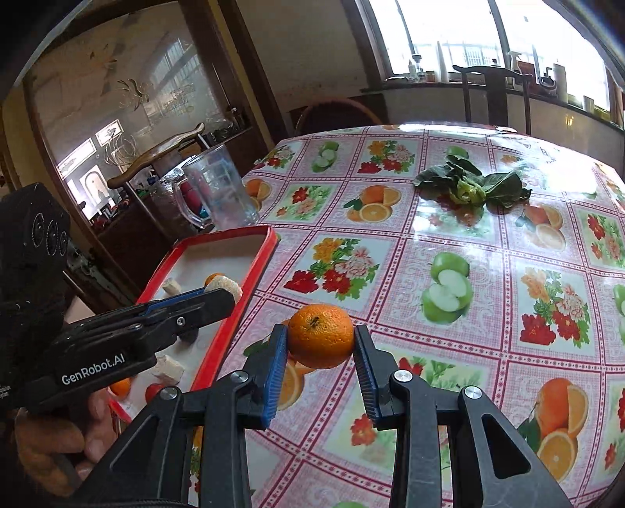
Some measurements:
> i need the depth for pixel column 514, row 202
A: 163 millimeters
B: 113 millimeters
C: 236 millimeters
C
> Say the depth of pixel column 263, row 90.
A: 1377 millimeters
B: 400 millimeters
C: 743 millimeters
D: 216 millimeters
A
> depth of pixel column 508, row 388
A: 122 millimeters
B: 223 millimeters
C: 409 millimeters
A
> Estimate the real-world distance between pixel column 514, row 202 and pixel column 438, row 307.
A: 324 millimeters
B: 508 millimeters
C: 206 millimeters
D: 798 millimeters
C
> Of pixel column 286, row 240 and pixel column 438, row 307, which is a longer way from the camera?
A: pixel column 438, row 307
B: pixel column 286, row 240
B
